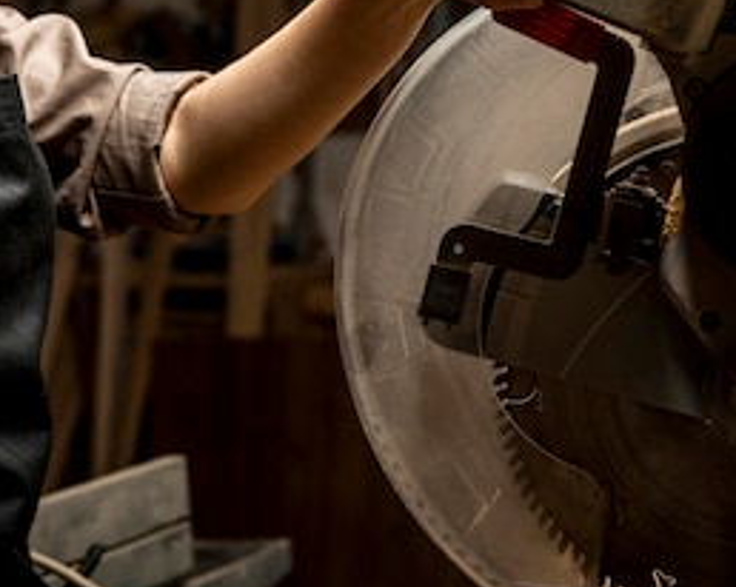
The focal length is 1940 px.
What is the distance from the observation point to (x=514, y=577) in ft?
5.05

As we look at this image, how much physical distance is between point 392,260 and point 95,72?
40 centimetres

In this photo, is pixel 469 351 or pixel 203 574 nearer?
pixel 469 351

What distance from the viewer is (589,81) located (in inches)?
59.9

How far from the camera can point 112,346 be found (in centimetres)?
419

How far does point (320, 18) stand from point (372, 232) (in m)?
0.22

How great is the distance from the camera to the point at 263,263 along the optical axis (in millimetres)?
4104

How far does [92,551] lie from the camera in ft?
6.80

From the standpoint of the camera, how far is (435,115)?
1540mm

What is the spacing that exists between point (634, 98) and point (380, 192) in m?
0.21

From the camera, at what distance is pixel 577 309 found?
142 cm

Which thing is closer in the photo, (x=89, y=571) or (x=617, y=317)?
(x=617, y=317)

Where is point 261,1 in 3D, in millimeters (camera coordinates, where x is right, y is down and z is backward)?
(-232, -636, -4188)

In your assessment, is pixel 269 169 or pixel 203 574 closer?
pixel 269 169

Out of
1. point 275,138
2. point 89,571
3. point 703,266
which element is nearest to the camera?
point 703,266

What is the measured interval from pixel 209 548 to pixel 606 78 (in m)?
1.33

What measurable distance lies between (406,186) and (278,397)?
8.29 ft

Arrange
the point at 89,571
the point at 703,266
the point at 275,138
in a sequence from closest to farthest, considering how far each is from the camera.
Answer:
1. the point at 703,266
2. the point at 275,138
3. the point at 89,571

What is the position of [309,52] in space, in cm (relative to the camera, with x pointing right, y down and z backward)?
(-5, -21, -168)

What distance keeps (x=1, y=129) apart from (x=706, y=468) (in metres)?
0.60

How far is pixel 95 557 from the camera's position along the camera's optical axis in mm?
2076

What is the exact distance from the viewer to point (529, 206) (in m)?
1.47

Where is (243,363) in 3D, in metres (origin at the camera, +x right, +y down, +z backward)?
(-0.26, 0.15, -4.07)
